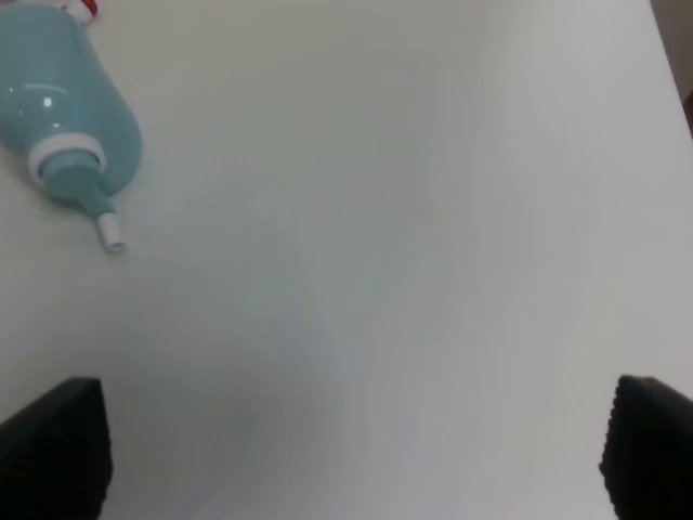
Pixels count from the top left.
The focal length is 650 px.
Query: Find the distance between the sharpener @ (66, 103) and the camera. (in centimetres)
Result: Roughly 31.5 centimeters.
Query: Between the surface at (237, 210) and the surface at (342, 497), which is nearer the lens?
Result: The surface at (342, 497).
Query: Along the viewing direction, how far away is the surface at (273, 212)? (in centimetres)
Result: Roughly 34.9 centimeters.
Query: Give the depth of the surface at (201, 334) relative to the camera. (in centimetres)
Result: Roughly 32.7 centimeters.
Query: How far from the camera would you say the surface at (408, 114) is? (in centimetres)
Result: Roughly 36.5 centimeters.
